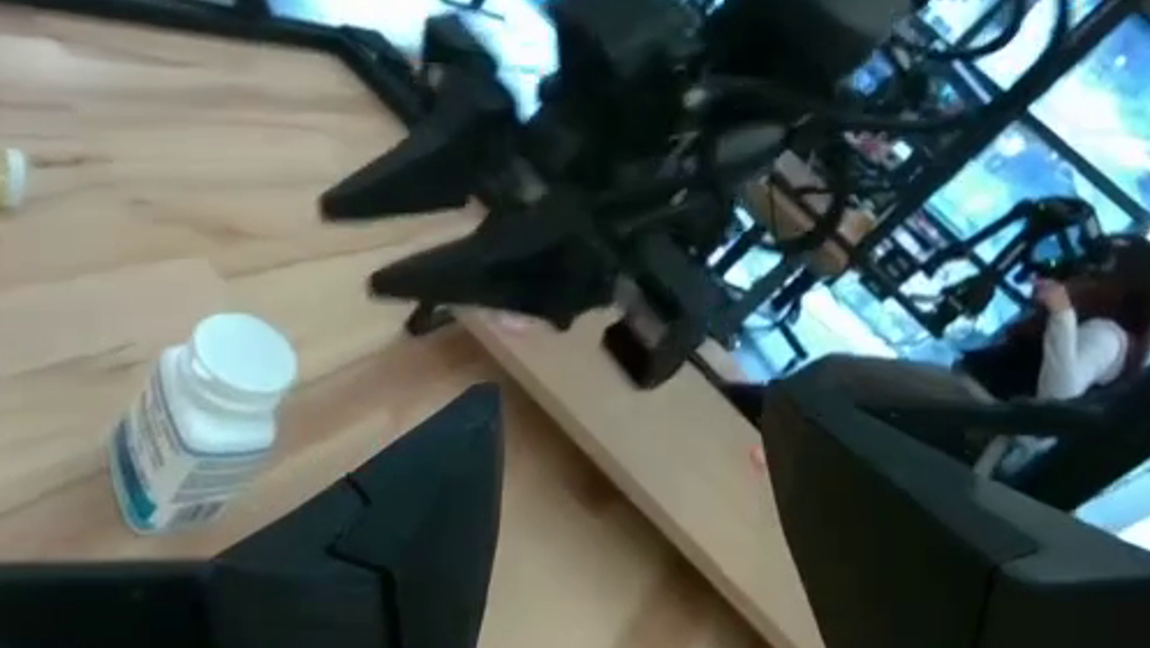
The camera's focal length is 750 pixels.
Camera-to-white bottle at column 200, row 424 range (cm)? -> Somewhere near 26.6 cm.
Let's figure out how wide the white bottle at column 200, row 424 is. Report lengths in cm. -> Around 5.2 cm, I'd say.
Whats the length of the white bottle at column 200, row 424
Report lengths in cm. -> close to 9.5 cm
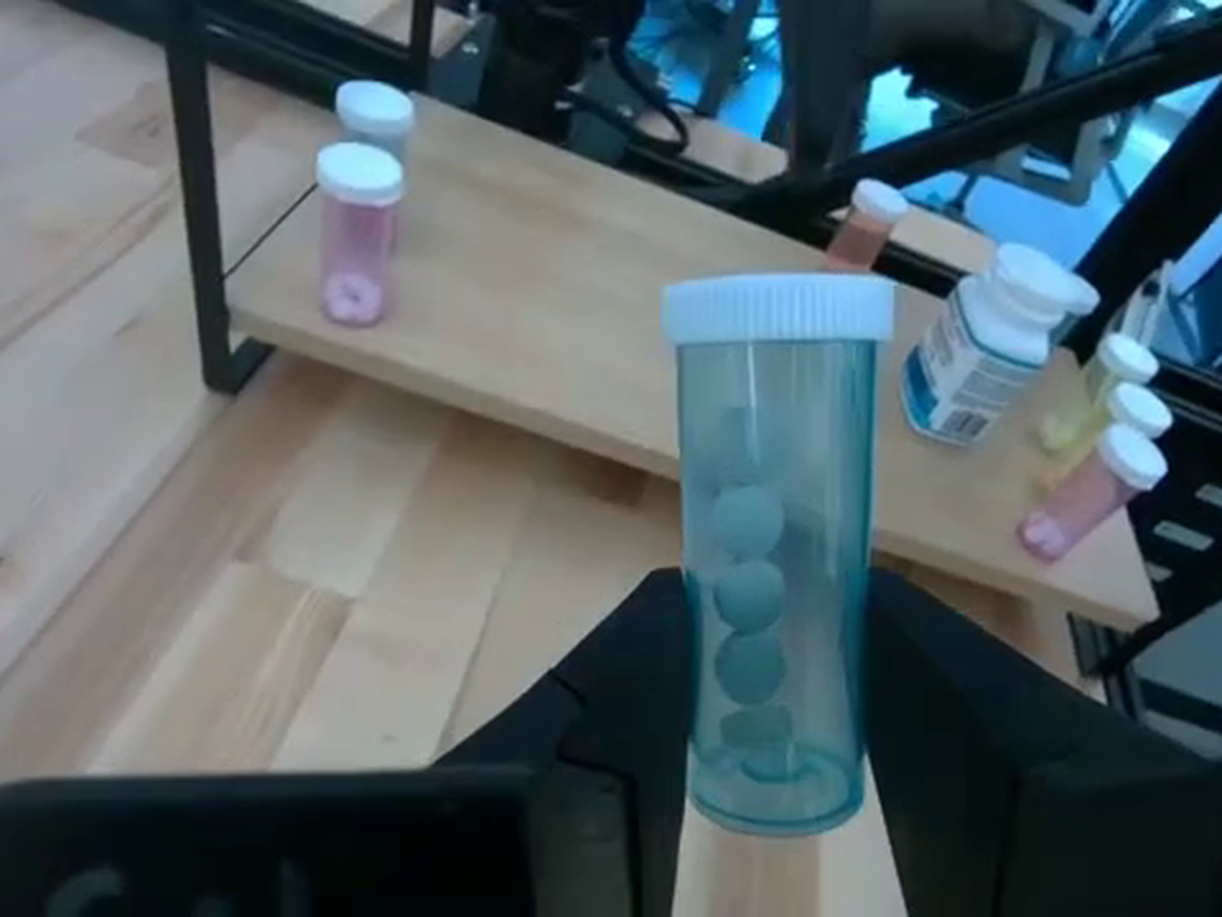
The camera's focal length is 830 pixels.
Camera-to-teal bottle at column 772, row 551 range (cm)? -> Somewhere near 8.9 cm.
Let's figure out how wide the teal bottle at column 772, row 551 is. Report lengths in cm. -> Around 2.1 cm, I'd say.
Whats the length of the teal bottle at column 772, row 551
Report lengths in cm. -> close to 6.1 cm
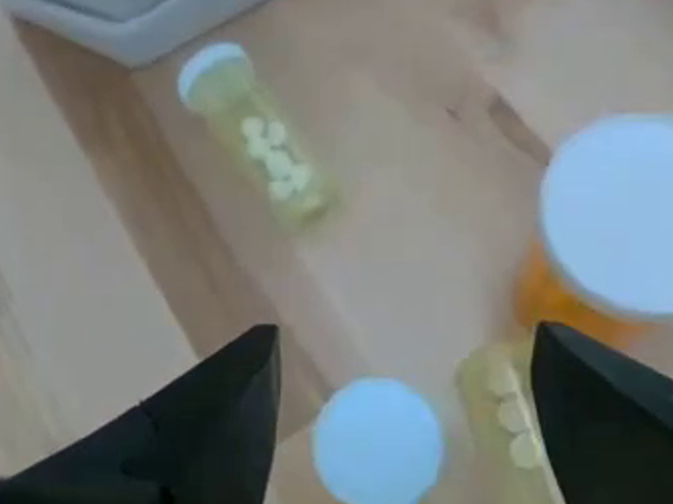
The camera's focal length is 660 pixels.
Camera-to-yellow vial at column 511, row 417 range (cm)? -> Somewhere near 18.5 cm.
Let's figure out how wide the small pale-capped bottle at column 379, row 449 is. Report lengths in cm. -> Around 2.7 cm, I'd say.
